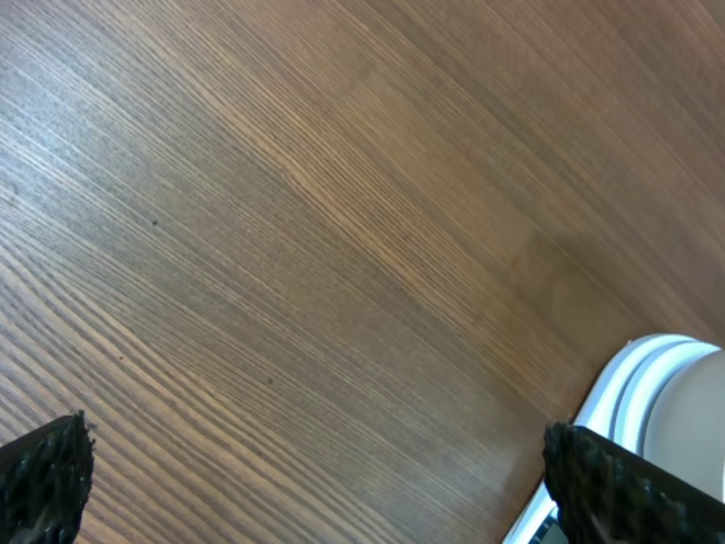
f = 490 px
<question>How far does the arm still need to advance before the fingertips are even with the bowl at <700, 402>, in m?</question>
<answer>0.156</answer>
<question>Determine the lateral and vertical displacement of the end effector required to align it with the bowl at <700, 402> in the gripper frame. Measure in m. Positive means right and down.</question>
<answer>+0.221, +0.124</answer>
